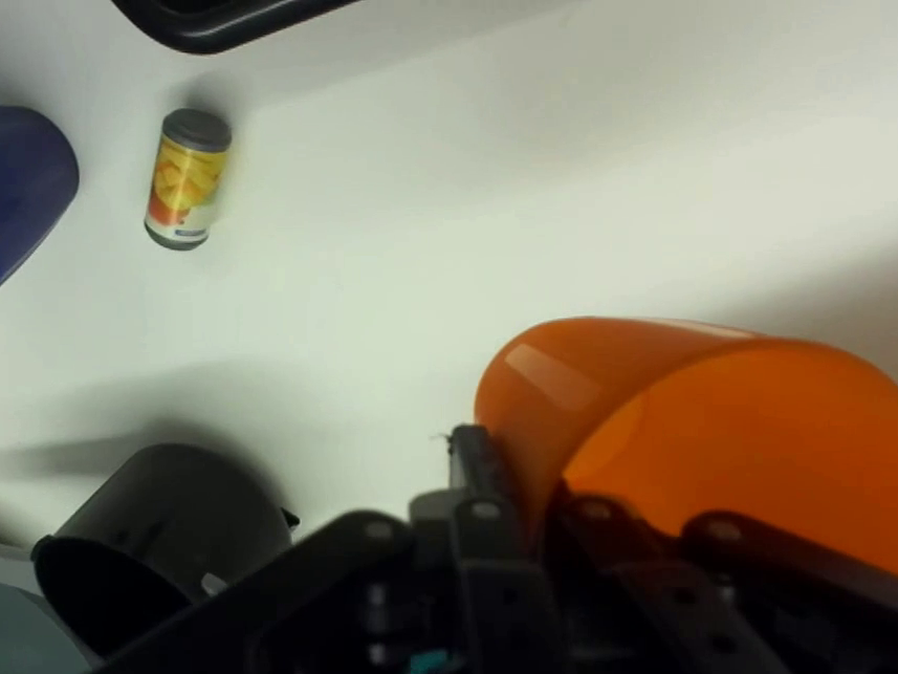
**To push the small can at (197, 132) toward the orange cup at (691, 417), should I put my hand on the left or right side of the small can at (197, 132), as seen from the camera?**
left

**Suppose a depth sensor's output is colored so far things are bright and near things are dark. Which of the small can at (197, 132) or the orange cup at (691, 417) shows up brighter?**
the small can

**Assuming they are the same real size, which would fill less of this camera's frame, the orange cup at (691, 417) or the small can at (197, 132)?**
the small can

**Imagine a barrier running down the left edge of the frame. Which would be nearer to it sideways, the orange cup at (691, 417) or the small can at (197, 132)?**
the small can

